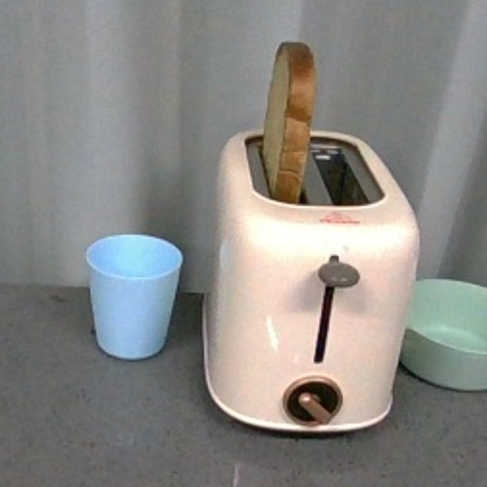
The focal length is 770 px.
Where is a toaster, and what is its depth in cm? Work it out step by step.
Location: (312, 274)
Edges: (215, 272), (410, 292)
Size in pixels = √((410 − 215)² + (292 − 272)²) = 196 px
True size ≈ 12.9 cm
Depth = focal length × true size / size in pixels = 770 × 12.9 / 196 = 50.7 cm
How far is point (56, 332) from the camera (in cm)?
68.1
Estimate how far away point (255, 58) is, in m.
0.637
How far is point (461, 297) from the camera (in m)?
0.705
